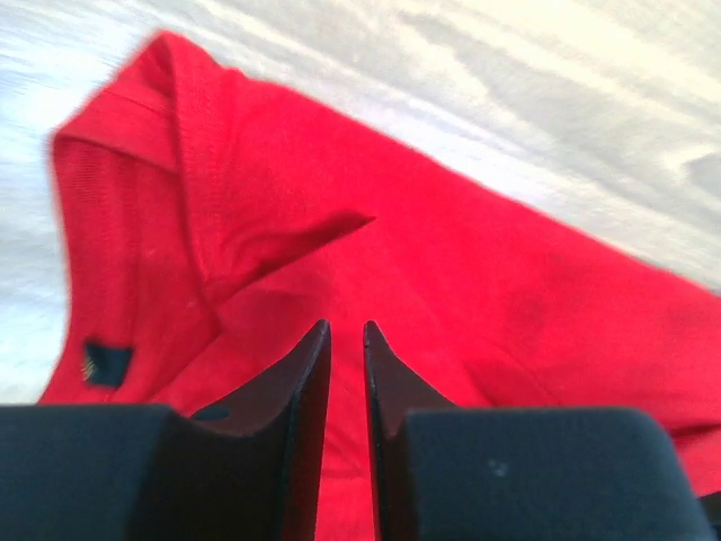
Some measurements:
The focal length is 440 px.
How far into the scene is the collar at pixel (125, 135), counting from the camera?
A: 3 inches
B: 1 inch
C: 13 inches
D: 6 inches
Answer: D
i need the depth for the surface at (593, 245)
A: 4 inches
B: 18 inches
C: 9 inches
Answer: C
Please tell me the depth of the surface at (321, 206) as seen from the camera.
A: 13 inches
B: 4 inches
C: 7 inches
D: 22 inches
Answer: C
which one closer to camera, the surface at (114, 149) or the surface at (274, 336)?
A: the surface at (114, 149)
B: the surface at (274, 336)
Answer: A
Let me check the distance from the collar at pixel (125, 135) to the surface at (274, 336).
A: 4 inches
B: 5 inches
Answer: A
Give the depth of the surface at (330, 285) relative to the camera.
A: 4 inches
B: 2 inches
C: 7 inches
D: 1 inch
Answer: C
